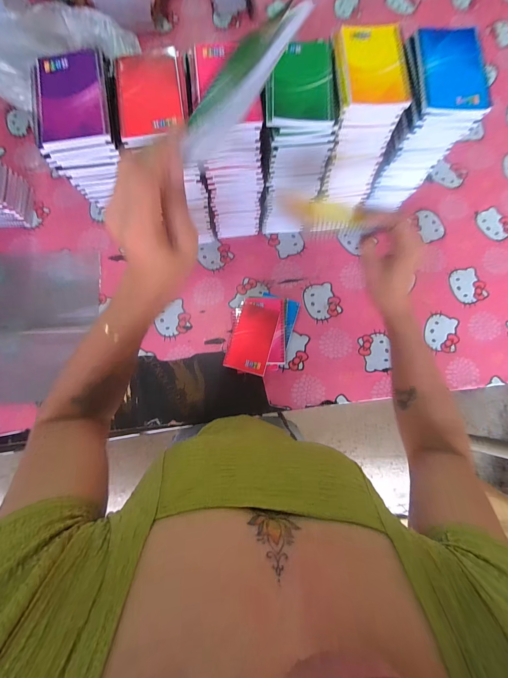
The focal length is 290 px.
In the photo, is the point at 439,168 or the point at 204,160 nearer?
the point at 204,160

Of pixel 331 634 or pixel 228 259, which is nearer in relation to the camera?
pixel 331 634

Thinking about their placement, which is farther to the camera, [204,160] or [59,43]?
[59,43]

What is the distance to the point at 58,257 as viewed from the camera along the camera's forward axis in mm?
612

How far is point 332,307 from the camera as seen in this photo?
61.6 centimetres

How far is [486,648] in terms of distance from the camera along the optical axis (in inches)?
6.60

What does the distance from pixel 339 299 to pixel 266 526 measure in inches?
19.34

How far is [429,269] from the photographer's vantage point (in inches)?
24.92

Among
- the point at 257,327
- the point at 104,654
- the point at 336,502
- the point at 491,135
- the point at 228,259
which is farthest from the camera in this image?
the point at 491,135

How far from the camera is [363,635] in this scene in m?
0.162

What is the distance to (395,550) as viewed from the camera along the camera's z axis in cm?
21.2

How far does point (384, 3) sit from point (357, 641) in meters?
1.265

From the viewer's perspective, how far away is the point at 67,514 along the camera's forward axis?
8.69 inches

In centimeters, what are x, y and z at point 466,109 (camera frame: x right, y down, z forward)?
(28.4, -30.6, 38.7)

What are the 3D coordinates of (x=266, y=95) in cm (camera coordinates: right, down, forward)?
(1.6, -32.4, 38.5)

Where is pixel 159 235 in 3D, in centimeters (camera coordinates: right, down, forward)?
(-7.0, -7.7, 21.6)

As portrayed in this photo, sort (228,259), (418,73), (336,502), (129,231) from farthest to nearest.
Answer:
(228,259)
(418,73)
(336,502)
(129,231)

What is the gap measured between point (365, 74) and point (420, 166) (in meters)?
0.184

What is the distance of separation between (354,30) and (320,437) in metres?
1.391

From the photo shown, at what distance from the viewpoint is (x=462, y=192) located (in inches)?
26.62

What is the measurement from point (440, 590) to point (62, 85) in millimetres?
652

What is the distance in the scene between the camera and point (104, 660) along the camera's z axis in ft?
0.484

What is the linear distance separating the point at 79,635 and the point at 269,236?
2.080 feet
